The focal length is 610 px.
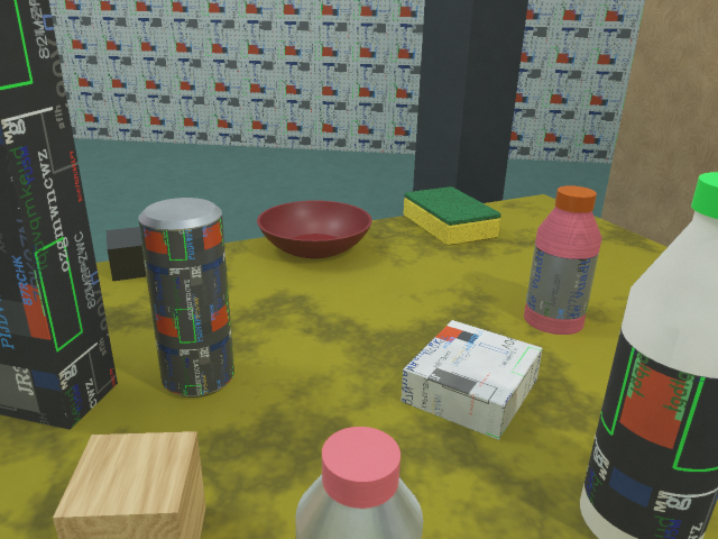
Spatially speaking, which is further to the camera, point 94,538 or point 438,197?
point 438,197

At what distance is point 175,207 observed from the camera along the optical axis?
1.299 ft

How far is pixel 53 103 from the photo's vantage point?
0.345 meters

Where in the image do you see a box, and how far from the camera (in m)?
[471, 377], 0.411 m

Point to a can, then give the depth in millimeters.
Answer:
(189,294), 392 millimeters

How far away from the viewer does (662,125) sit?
2.741 ft

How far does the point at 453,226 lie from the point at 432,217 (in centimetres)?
3.6

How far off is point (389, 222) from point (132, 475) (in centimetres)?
51.3

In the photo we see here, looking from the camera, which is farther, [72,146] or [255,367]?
[255,367]

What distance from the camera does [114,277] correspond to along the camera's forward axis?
0.592 m

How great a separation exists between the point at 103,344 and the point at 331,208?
1.154ft

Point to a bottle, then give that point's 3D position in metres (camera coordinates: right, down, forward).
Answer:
[563, 264], at (0.165, -0.004, 0.494)

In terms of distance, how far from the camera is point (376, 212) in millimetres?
2902

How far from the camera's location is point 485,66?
6.578 ft

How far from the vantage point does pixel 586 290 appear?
1.665 ft

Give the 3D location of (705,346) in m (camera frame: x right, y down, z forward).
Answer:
(0.147, 0.033, 0.261)

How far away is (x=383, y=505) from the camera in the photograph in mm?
227

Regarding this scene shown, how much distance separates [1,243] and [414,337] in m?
0.310

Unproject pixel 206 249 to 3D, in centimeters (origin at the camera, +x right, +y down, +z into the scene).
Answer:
(-9.7, -1.3, 38.7)
